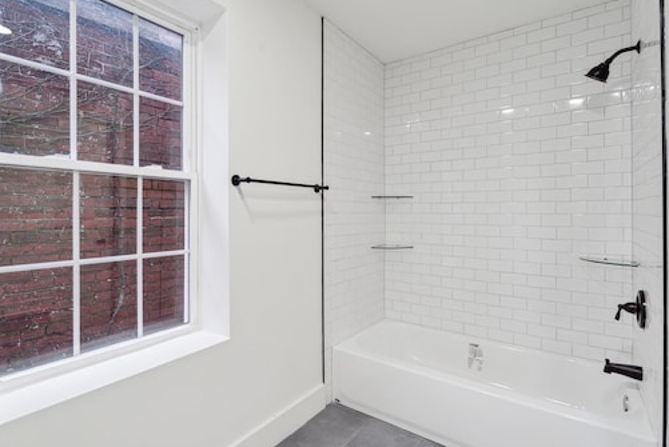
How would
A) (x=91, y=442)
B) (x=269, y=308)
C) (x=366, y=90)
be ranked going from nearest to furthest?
1. (x=91, y=442)
2. (x=269, y=308)
3. (x=366, y=90)

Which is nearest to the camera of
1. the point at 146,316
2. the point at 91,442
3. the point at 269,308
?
the point at 91,442

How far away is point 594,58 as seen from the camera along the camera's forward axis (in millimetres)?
2339

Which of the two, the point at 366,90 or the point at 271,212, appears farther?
the point at 366,90

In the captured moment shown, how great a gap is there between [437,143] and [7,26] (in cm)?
261

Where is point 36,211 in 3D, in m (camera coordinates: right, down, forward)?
(-1.11, -0.05, 1.30)

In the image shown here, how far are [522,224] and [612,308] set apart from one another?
2.32 ft

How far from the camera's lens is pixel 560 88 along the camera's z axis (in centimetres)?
245

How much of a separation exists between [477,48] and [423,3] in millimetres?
687

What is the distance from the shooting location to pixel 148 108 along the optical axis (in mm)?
1666

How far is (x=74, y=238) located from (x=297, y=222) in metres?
1.15

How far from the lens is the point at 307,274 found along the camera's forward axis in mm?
2308

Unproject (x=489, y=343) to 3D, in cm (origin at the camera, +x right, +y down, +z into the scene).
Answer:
(112, 87, 272)

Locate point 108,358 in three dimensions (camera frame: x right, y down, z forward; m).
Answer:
(-0.96, 0.57, 1.51)

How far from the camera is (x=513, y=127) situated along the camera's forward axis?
2.61 m

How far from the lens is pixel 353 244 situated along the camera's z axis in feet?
9.11

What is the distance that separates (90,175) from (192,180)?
469 millimetres

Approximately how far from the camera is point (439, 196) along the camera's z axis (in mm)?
2926

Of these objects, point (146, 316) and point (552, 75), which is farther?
point (552, 75)

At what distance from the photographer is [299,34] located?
2222 millimetres

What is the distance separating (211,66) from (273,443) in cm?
205

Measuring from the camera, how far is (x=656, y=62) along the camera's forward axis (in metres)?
1.50

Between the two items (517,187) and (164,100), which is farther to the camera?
(517,187)
